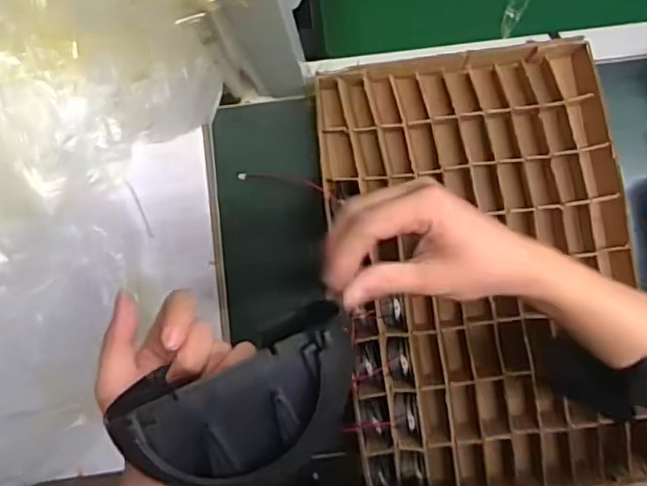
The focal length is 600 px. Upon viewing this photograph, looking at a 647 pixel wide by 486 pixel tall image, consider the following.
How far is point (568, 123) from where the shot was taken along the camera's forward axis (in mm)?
622

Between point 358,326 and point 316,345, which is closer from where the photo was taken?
point 316,345

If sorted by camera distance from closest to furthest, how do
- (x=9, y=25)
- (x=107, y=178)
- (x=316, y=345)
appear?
(x=316, y=345)
(x=9, y=25)
(x=107, y=178)

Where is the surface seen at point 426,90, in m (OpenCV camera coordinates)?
(0.113, -0.167, 0.631)

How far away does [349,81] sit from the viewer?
0.628 m

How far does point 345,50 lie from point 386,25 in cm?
7.0

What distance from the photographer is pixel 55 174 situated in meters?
0.610

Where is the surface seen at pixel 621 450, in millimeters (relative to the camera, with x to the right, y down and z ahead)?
(299, 203, 621)

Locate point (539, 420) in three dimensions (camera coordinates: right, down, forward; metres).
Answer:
(0.218, 0.175, 0.626)

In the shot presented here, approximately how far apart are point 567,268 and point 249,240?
1.293 ft

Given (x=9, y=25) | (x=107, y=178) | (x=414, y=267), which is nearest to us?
(x=414, y=267)

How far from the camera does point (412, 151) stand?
0.636 m

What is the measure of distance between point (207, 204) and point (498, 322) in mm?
341

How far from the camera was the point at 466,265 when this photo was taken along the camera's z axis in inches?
13.84

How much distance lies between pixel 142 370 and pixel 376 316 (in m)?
0.296

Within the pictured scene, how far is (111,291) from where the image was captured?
60.0 centimetres

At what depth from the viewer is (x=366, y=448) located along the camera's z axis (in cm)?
64.7

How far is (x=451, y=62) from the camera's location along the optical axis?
62.3cm

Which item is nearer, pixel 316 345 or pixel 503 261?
pixel 316 345

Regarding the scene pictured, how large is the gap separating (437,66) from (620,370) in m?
0.366

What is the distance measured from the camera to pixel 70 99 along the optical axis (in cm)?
59.5

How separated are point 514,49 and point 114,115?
434 millimetres

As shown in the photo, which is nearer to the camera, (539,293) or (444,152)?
(539,293)
